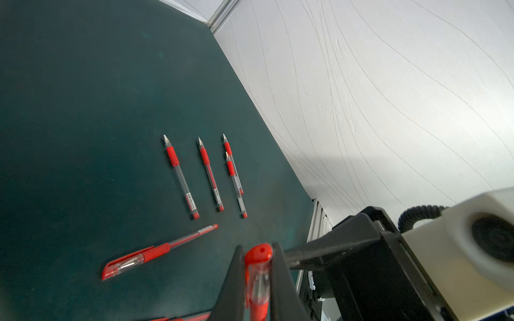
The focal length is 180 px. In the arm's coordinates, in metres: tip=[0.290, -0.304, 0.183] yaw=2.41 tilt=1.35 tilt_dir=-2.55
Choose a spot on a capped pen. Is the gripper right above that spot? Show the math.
Capped pen: pixel (155, 252)
Going straight down, the gripper lands at: (126, 296)
Offset right in the image ≈ 0.012 m
Offset up in the image ≈ 0.040 m
Image right, in the arm's axes = (cos(yaw), sin(yaw)) = (cos(2.41), sin(2.41)) = (-0.744, 0.668)
Image up, in the arm's axes = (-sin(yaw), cos(yaw)) = (-0.668, -0.744)
Move = offset right · image right + offset up · image up = 0.012 · (-0.744, 0.668) + 0.040 · (-0.668, -0.744) = (-0.036, -0.022) m
Target = tip + move = (0.290, -0.304) + (-0.036, -0.022) = (0.254, -0.326) m
Distance to move = √((-0.036)² + (-0.022)²) = 0.042 m
Lined up (within 0.02 m)? 0.042 ≥ 0.02, so no
